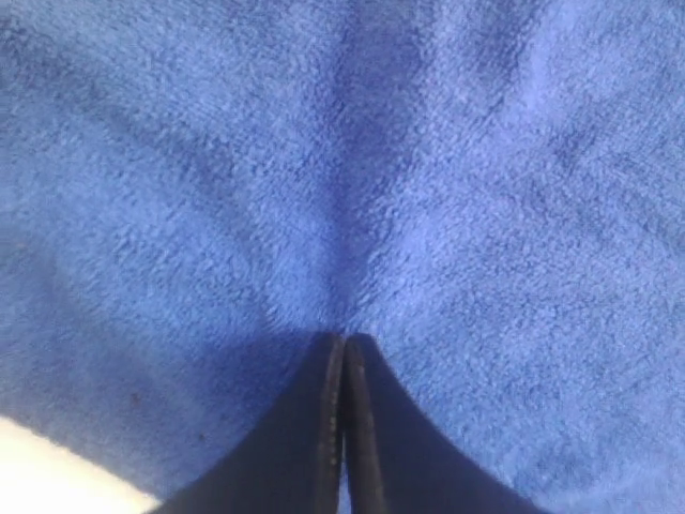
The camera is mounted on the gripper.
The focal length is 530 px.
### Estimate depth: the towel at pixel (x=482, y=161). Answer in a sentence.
The camera depth at the towel at pixel (x=482, y=161) is 0.115 m.

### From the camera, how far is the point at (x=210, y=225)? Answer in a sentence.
The point at (x=210, y=225) appears at a camera distance of 0.112 m.

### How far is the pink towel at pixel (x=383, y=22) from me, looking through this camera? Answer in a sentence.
This image doesn't seem to have a pink towel in it.

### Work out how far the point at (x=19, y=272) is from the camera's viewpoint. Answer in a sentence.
Measured from the camera, the point at (x=19, y=272) is 0.110 m away.

